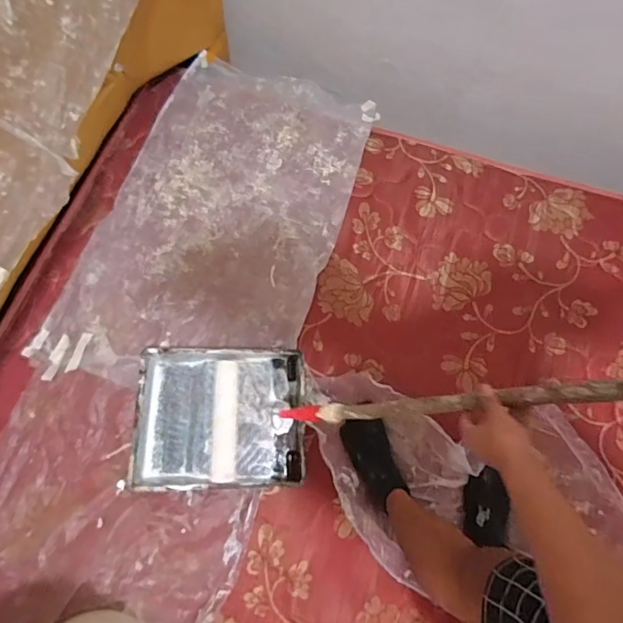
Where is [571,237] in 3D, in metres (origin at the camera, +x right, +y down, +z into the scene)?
(0.659, -0.195, 1.120)

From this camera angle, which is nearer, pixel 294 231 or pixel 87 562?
pixel 87 562

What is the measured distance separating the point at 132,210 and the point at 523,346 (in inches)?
39.61

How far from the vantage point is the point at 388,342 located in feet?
3.468

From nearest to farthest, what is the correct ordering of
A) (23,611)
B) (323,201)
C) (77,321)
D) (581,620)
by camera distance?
(581,620)
(23,611)
(77,321)
(323,201)

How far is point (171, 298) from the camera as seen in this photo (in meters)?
1.039

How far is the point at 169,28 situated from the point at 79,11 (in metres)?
0.534

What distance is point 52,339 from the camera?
100.0 centimetres

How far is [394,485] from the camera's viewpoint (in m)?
0.981

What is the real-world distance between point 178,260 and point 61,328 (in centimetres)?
30.2

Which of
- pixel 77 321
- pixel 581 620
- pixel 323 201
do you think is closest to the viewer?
pixel 581 620

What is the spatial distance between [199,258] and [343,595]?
77.4 centimetres

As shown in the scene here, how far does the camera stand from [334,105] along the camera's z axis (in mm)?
1187

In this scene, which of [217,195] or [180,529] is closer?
[180,529]

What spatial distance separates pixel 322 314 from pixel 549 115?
92.6 cm

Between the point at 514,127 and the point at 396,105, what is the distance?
0.370m

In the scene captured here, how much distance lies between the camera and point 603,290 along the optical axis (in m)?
1.085

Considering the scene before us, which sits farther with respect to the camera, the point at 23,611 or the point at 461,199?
the point at 461,199

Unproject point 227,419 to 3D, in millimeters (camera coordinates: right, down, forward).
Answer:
(-183, 226, 985)

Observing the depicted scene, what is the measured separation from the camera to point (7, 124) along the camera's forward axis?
0.617 m

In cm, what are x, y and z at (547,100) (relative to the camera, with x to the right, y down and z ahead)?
(67.8, -61.1, 122.3)

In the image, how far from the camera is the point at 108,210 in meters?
1.082

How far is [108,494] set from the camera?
3.067 ft
